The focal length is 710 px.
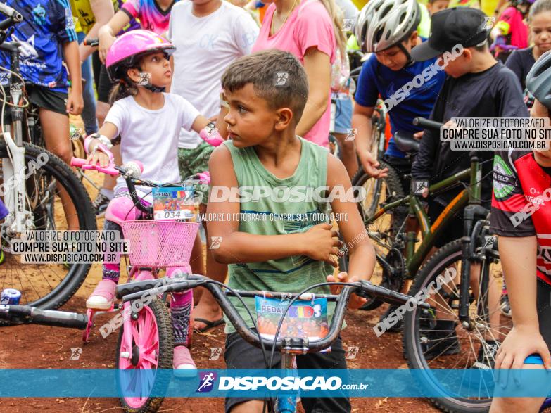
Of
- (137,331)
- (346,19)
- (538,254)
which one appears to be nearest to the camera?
(538,254)

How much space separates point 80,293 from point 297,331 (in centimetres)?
370

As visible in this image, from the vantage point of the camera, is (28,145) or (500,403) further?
(28,145)

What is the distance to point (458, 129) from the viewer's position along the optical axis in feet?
14.5

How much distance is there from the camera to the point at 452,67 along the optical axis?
4561 mm

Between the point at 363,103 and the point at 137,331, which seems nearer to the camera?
the point at 137,331

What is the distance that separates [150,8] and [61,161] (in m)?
1.84

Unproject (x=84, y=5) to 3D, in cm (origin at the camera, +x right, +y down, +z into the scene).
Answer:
(-191, -201, 713)

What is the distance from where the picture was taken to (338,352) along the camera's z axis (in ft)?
9.12

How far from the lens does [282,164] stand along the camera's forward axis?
9.41 ft

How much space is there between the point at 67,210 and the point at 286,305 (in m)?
3.17

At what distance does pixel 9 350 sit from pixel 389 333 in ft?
8.86

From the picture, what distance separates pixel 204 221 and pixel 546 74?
9.48 ft

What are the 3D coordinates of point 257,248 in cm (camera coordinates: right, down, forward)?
(-7, 15, 265)

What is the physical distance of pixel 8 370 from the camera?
170 inches

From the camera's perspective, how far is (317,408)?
2.74 metres

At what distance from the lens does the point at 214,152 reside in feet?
9.36

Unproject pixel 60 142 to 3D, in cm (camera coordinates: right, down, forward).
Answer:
(-165, -49, 547)

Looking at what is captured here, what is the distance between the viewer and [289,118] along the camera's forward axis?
2.82 m

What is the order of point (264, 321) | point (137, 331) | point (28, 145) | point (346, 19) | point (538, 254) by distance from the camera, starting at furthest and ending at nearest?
point (346, 19) → point (28, 145) → point (137, 331) → point (538, 254) → point (264, 321)

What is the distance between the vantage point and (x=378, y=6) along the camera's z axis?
507 cm

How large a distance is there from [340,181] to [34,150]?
282 centimetres

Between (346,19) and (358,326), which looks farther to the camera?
(346,19)
